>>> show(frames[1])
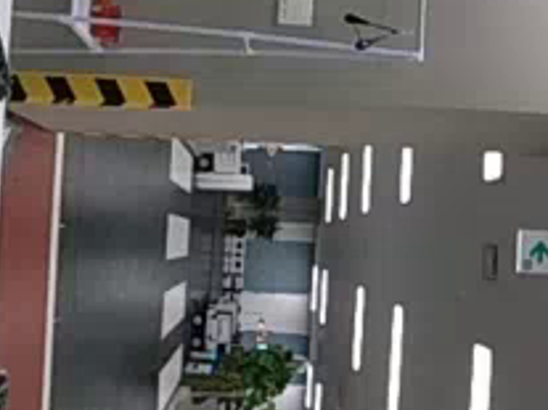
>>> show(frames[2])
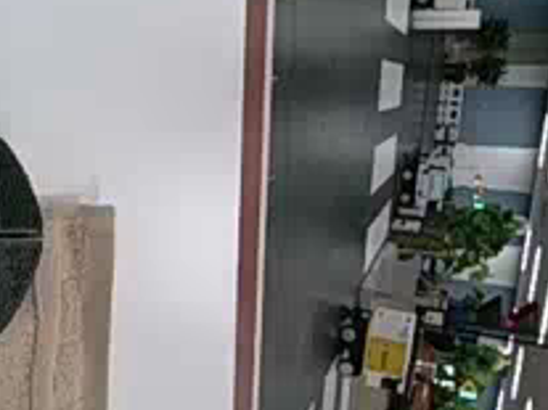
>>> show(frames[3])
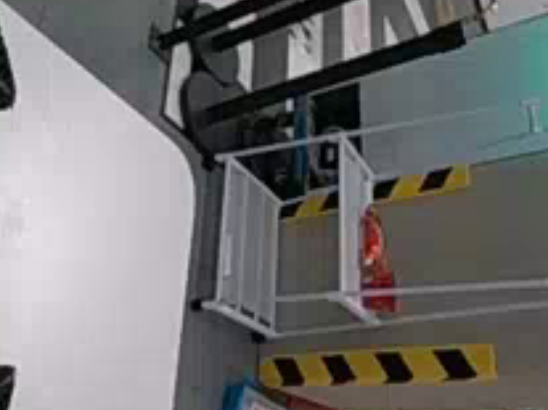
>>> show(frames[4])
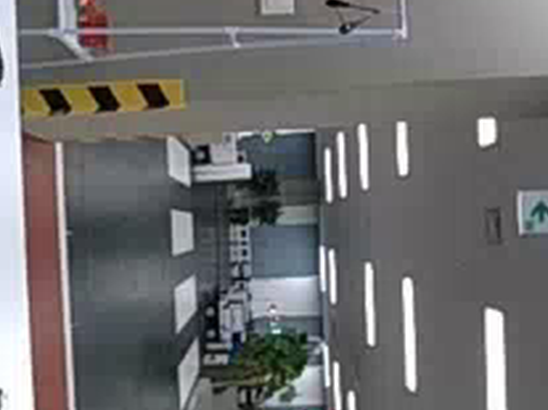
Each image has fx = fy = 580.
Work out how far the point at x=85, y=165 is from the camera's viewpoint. The depth at the point at x=85, y=165 is 11.8 feet.
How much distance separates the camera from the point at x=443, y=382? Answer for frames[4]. Looking through the camera, the point at x=443, y=382 is about 17.5 feet away.
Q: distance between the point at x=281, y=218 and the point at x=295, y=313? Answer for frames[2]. Measured point to point, the point at x=281, y=218 and the point at x=295, y=313 are 2.8 feet apart.
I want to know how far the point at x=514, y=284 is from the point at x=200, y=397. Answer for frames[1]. The distance of the point at x=514, y=284 from the point at x=200, y=397 is about 20.4 feet.
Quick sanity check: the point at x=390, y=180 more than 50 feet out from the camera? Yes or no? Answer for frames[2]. no
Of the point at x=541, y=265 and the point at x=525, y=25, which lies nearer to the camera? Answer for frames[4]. From the camera's viewpoint, the closer of the point at x=541, y=265 and the point at x=525, y=25 is the point at x=525, y=25.
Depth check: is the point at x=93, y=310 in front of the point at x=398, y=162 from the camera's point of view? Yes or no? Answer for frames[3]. yes
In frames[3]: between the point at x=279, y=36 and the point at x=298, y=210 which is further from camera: When the point at x=279, y=36 and the point at x=298, y=210 are compared by camera distance, the farther is the point at x=279, y=36.
